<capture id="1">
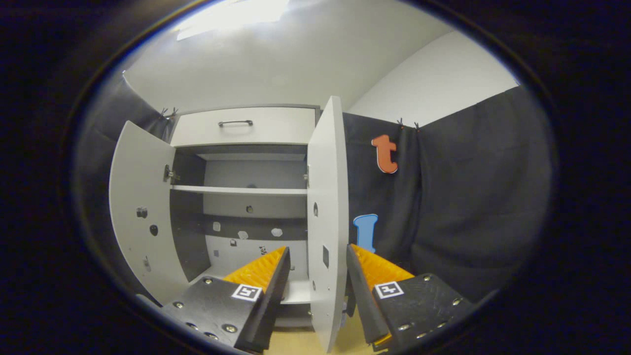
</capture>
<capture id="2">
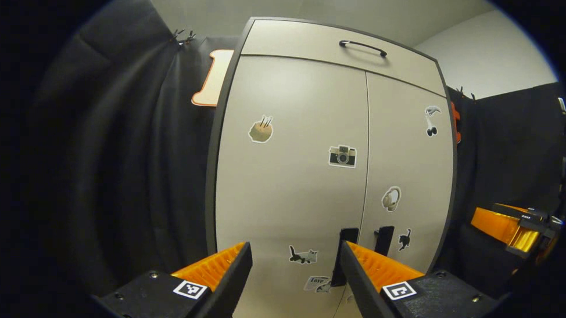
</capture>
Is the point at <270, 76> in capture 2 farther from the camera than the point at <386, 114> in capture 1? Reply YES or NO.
NO
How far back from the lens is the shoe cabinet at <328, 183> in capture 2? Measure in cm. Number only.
28
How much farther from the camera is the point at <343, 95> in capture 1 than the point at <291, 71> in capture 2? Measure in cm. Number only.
218
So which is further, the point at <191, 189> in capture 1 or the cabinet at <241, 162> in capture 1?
cabinet at <241, 162> in capture 1
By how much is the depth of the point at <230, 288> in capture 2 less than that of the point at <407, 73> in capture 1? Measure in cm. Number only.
128
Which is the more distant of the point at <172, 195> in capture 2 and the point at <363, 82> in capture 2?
point at <172, 195> in capture 2
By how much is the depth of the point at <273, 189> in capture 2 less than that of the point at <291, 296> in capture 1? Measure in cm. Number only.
15
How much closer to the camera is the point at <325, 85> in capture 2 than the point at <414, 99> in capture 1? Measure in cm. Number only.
98
